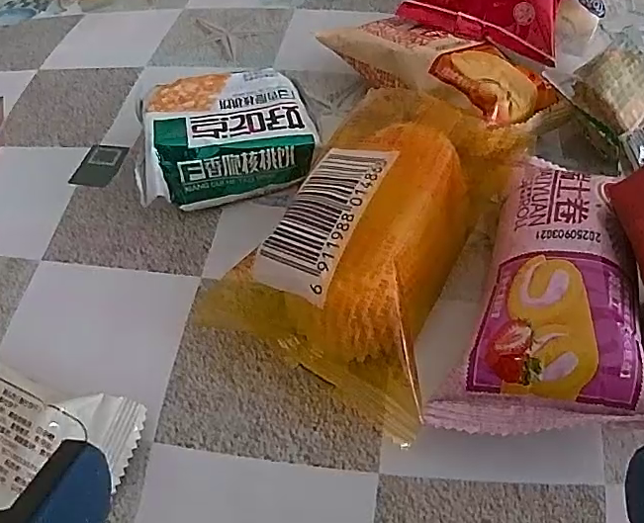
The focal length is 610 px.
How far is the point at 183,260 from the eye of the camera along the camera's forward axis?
8.34 inches

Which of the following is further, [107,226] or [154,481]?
[107,226]

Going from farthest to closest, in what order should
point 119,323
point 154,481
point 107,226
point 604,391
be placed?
point 107,226 → point 119,323 → point 154,481 → point 604,391

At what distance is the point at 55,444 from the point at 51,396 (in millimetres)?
17

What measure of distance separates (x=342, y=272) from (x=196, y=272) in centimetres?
7.0

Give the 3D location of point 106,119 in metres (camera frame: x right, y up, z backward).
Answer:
(-0.101, 0.066, -0.265)

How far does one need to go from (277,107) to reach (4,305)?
12.5 cm

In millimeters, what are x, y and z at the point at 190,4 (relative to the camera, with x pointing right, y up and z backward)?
(-79, 150, -328)

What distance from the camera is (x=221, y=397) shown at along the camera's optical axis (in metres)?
0.18

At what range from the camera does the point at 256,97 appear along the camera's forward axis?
0.23 meters

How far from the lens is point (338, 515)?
0.507ft

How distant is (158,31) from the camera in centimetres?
31.1

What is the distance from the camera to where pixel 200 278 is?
0.21 m

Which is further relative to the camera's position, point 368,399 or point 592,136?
point 592,136

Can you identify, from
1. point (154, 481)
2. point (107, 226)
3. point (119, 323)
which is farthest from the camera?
point (107, 226)

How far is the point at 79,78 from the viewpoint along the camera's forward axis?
287mm

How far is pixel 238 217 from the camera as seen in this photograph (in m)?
0.22

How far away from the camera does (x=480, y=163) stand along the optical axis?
0.20 m

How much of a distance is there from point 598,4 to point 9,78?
31.1 centimetres

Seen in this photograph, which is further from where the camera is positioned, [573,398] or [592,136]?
[592,136]

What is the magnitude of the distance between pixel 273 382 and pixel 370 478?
0.04 metres

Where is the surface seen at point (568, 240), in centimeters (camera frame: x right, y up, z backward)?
(6.9, 0.6, -16.2)

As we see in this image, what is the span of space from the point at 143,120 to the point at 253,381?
10.5 cm
